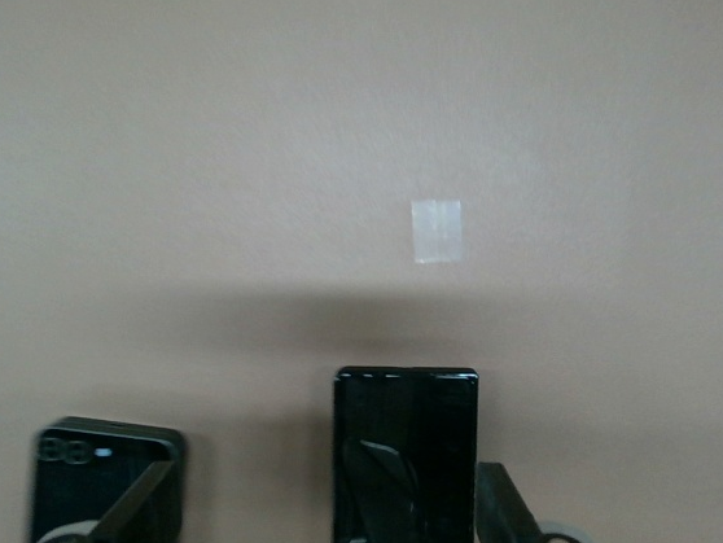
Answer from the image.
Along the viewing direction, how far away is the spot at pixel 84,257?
About 25.4 centimeters
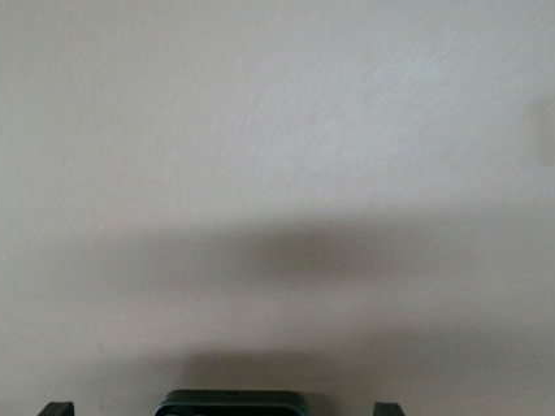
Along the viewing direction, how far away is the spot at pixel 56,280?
About 24.3 centimeters
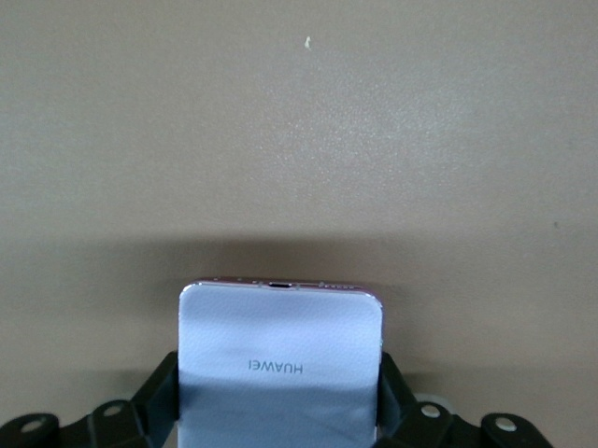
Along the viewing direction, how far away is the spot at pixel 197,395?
About 13.1 centimeters
